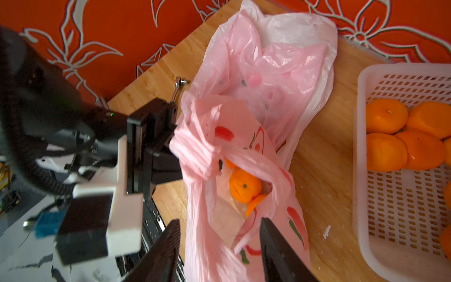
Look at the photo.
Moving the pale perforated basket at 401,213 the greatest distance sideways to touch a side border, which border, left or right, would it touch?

left

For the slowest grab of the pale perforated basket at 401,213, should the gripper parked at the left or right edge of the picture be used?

left

